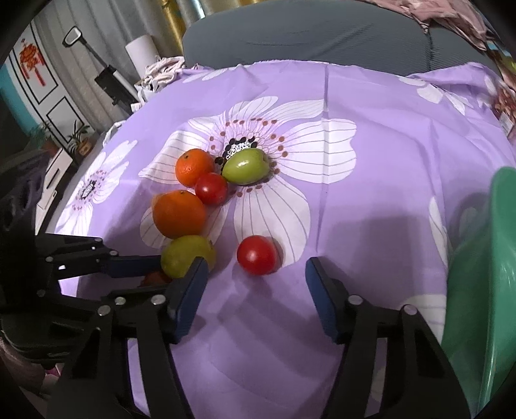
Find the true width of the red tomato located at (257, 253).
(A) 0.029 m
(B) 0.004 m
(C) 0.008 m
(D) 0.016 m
A
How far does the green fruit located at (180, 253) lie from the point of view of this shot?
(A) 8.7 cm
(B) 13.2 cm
B
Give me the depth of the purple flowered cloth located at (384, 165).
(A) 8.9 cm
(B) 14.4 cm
B
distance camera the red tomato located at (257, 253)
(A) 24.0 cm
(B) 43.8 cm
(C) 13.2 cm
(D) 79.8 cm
C
